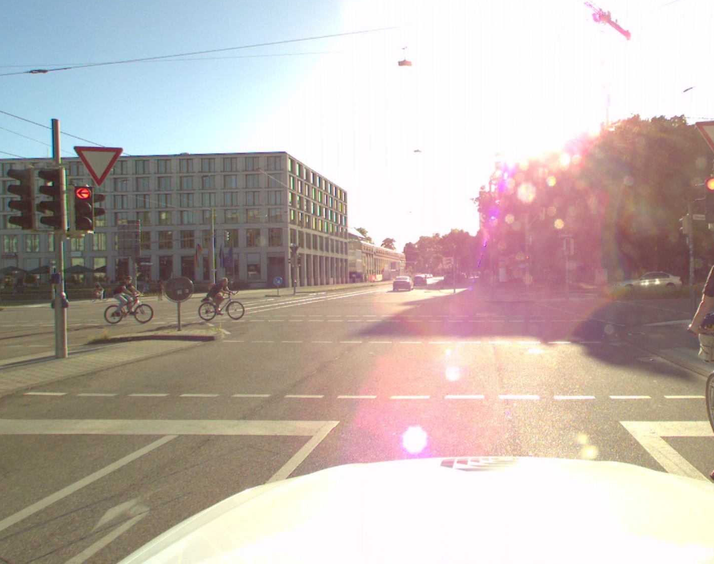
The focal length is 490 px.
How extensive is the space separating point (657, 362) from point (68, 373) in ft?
31.9

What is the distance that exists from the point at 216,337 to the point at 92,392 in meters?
5.14

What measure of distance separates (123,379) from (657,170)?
41161mm

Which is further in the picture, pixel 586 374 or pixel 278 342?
pixel 278 342

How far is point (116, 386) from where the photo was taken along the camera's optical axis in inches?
319

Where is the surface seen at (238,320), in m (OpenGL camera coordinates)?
(-3.85, -1.33, -18.46)

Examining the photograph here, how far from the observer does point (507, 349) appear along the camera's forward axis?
9693 millimetres

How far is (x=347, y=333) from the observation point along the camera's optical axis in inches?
529

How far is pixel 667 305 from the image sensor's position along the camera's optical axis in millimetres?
18190

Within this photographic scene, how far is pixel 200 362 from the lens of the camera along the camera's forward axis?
31.7 ft

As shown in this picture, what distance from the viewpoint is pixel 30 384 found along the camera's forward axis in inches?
327

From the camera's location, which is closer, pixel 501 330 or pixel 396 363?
pixel 396 363

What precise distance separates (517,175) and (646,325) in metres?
36.8

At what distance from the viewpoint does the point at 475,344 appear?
10616 mm

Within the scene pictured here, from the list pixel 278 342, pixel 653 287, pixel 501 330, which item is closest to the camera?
pixel 278 342

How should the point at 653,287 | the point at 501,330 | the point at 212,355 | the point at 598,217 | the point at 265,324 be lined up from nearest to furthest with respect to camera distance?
the point at 212,355 < the point at 501,330 < the point at 265,324 < the point at 653,287 < the point at 598,217

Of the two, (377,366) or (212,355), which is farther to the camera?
(212,355)

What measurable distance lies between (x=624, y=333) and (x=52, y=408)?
1121 cm

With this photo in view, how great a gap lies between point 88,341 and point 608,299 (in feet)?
67.3

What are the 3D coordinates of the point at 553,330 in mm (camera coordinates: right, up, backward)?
(5403, -1353, -12599)

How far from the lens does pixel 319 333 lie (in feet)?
44.9

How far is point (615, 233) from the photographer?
37.5 meters

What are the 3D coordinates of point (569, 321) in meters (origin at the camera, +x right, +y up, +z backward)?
(6.85, -1.29, -14.63)
